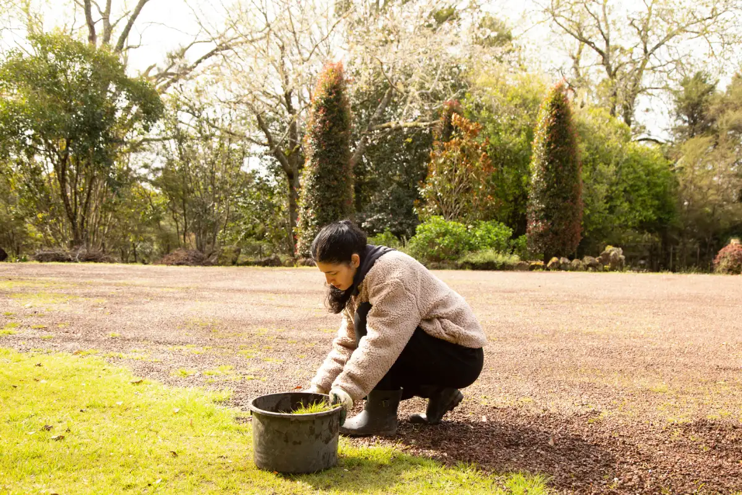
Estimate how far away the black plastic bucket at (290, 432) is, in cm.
202.3
